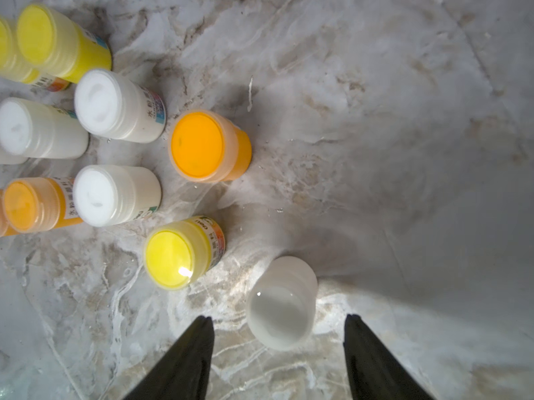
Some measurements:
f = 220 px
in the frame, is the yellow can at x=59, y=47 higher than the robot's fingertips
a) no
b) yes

b

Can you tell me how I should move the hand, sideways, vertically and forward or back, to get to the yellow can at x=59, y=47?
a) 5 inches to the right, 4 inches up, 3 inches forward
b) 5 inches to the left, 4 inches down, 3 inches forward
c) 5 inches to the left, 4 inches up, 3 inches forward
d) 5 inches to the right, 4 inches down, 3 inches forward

c

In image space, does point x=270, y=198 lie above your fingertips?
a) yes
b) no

a

